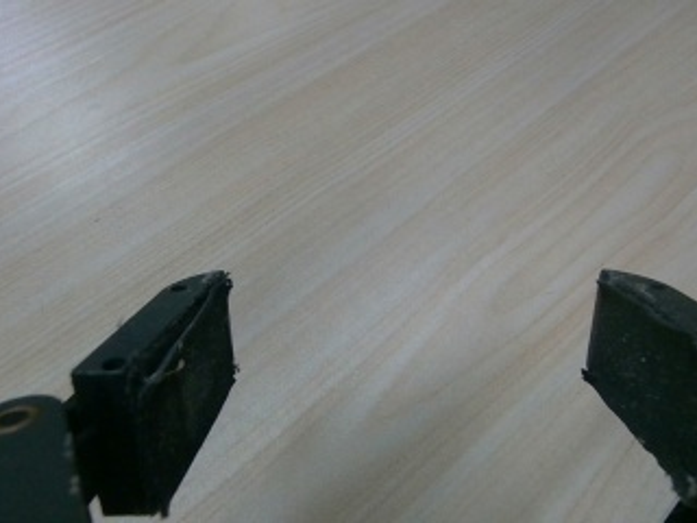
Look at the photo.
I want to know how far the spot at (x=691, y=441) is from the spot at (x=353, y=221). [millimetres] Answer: 118 mm
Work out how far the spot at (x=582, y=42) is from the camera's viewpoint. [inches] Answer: 8 in
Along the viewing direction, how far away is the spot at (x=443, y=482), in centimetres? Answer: 12 cm
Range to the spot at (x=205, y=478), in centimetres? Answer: 13 cm
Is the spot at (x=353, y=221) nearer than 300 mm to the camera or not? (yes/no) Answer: yes
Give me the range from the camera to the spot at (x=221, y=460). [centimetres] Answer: 13 cm
